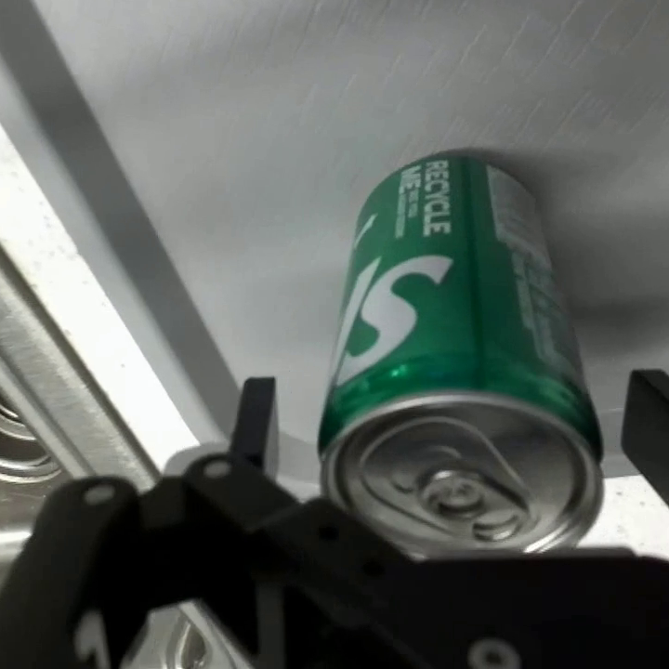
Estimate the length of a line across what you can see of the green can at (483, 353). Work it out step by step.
Actual size ≈ 5.2 cm
Edge pixels: (332, 361), (576, 349)
Apparent size = sqrt((576 - 332)^2 + (361 - 349)^2) = 244 px
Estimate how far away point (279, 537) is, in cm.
9.2
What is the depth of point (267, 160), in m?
0.21
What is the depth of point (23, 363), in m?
0.28
